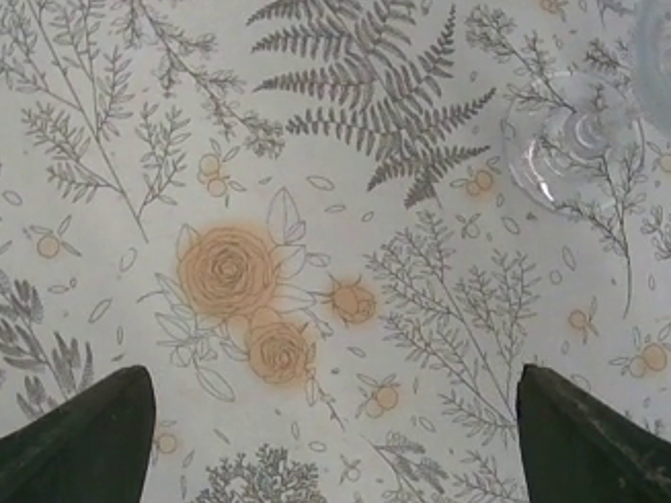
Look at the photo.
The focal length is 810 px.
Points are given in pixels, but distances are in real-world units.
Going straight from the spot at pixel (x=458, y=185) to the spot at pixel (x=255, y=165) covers 9.3 cm.
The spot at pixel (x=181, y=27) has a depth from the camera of 36.3 cm.
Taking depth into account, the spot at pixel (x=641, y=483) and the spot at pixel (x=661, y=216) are 32.4 cm apart.
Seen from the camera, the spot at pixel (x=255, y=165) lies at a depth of 36.1 cm.
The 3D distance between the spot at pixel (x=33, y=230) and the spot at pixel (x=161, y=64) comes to 9.1 cm.
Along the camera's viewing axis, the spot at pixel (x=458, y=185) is 37.3 cm out.
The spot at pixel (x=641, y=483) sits 8.9 cm from the camera.
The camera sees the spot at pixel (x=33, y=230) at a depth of 34.4 cm.
